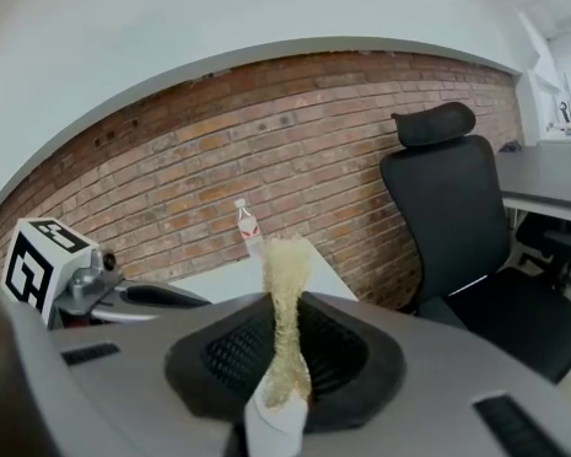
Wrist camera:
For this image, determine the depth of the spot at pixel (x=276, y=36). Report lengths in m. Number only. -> 0.386
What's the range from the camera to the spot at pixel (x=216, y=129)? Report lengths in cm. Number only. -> 56.6
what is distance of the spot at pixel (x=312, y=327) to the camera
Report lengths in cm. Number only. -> 9.3
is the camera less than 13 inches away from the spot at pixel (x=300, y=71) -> no
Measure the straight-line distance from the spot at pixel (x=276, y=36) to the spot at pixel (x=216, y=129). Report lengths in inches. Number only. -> 14.5
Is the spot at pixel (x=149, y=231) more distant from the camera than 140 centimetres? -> no
